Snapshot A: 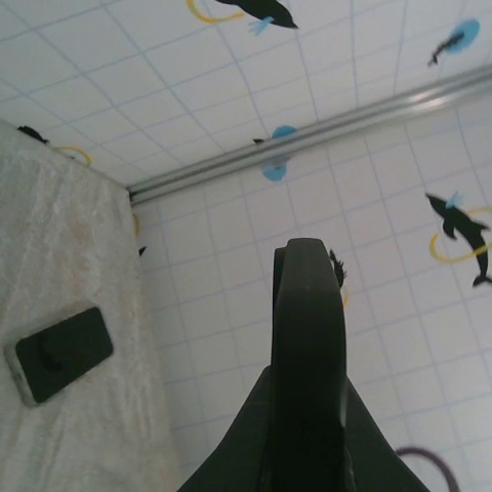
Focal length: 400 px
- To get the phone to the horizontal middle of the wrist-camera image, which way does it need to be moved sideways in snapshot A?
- Right.
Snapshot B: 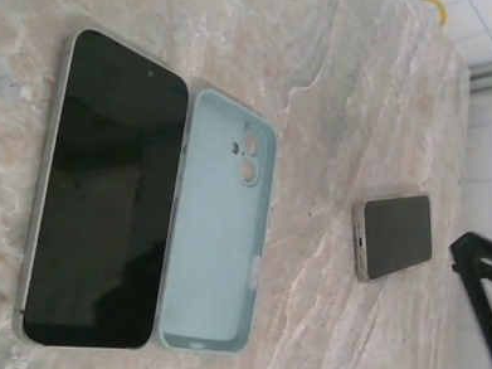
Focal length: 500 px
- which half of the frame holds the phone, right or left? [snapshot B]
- Left.
